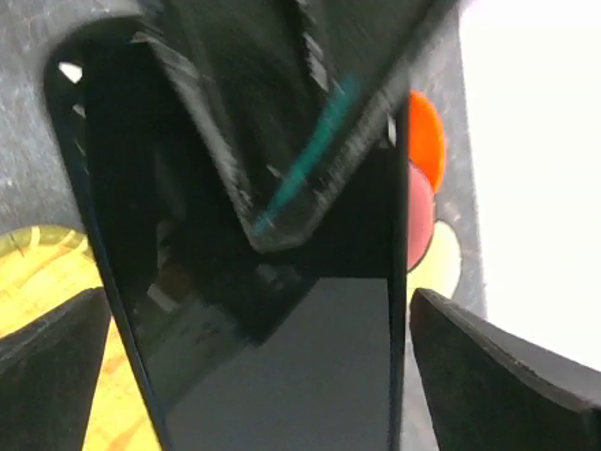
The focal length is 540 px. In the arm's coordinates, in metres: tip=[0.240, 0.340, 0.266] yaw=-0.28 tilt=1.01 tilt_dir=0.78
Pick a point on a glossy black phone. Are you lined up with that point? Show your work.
Glossy black phone: at (266, 354)
Where the gripper would land, going straight down: (259, 299)
Error right in the image: about -0.002 m
Error up in the image: about -0.013 m
Image right, in the arm's axes = (cos(yaw), sin(yaw)) = (cos(-0.28), sin(-0.28)) = (0.961, -0.276)
Image up, in the arm's axes = (-sin(yaw), cos(yaw)) = (0.276, 0.961)
Move = error right * image right + error up * image up = -0.002 * (0.961, -0.276) + (-0.013) * (0.276, 0.961) = (-0.006, -0.012) m
Target = tip + move = (0.240, 0.340) + (-0.006, -0.012) = (0.234, 0.328) m
Distance to move = sqrt((-0.006)^2 + (-0.012)^2) = 0.013 m
Lined up (within 0.02 m)? 0.013 < 0.02, so yes
